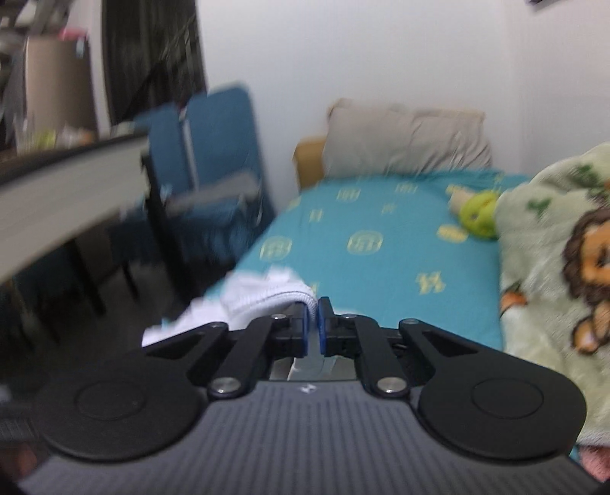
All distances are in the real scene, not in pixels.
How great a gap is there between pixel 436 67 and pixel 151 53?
162.1 centimetres

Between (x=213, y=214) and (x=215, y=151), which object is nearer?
(x=213, y=214)

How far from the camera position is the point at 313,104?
1.195 m

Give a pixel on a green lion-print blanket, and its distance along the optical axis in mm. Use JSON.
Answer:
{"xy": [553, 267], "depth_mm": 257}

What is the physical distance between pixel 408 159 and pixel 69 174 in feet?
3.495

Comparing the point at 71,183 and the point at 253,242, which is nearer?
the point at 71,183

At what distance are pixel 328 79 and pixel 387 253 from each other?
944 millimetres

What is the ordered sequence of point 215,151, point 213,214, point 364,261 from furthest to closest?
point 215,151 → point 213,214 → point 364,261

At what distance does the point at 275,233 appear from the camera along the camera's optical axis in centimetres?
73.7

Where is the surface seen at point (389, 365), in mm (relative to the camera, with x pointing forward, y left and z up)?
(64, -20, -33)

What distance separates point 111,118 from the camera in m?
1.510

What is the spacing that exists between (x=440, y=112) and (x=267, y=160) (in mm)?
838

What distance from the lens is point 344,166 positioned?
1.086 m

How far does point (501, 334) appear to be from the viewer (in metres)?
0.292

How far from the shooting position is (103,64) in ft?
4.444

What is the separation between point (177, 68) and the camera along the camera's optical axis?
130.4cm

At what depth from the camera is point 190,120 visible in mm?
1272

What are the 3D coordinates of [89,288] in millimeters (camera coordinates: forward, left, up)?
(1111, 1131, -272)

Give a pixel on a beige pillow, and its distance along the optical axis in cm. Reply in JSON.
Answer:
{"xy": [404, 141], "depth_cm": 98.8}
